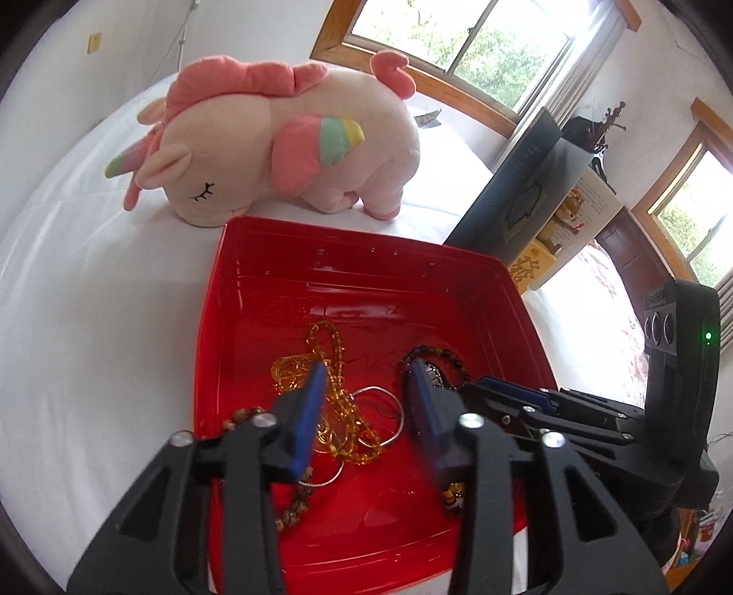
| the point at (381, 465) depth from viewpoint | 0.18 meters |
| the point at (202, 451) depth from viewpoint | 0.06 meters |
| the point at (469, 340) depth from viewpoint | 0.27 meters |
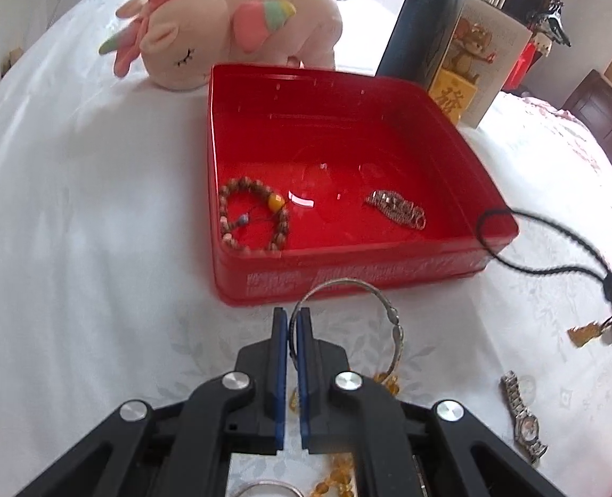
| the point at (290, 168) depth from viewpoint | 0.31 meters |
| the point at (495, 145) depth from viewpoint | 0.46 meters |
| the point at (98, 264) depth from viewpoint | 0.22 meters |
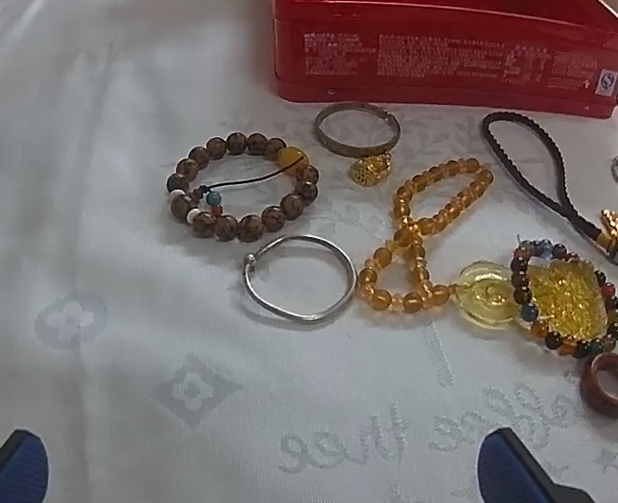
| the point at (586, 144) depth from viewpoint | 0.31 meters |
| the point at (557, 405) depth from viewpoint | 0.18 meters |
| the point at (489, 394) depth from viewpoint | 0.19 meters |
